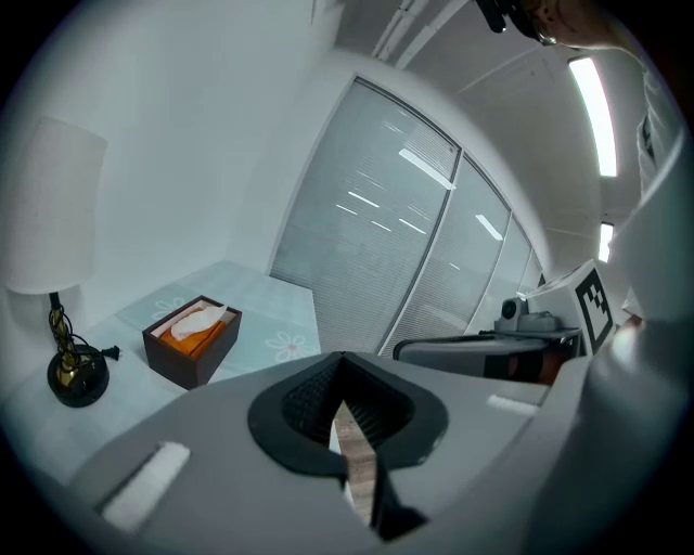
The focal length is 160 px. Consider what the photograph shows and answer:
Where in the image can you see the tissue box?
(192, 339)

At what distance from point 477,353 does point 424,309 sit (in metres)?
1.435

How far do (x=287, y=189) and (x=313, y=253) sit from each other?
41.9 cm

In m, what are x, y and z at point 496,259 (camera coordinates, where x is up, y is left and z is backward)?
(0.187, -1.699, -1.476)

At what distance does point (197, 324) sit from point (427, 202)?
143.3 cm

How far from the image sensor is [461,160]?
1.087m

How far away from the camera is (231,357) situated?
0.330 meters

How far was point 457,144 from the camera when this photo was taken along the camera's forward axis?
104.6 cm

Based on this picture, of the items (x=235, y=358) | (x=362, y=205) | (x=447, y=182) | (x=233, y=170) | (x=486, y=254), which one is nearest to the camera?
(x=235, y=358)

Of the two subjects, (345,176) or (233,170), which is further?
(345,176)

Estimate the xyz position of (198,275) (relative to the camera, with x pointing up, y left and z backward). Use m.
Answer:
(0.000, 0.638, -0.568)

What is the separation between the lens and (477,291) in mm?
1489

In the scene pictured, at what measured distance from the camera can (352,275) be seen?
43.98 inches

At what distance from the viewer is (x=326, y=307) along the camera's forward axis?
112.5 centimetres

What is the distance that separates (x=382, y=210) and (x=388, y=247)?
0.261 metres

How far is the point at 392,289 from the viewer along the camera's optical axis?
1226mm

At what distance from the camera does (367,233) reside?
3.509ft

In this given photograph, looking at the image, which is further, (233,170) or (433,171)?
(433,171)
